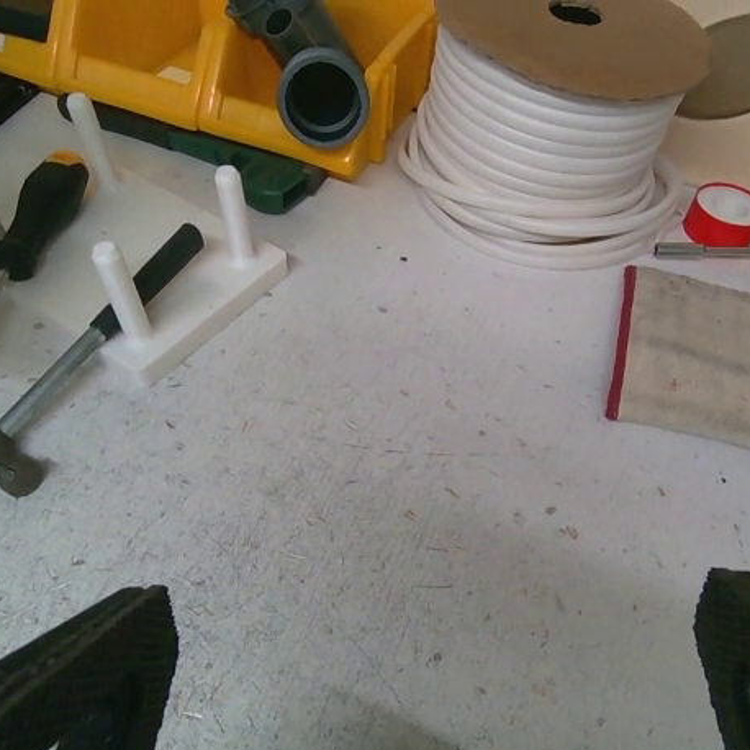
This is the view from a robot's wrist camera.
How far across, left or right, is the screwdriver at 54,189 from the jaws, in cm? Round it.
Roughly 22 cm left for the screwdriver at 54,189.
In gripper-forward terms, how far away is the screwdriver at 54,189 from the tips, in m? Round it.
Close to 0.31 m.
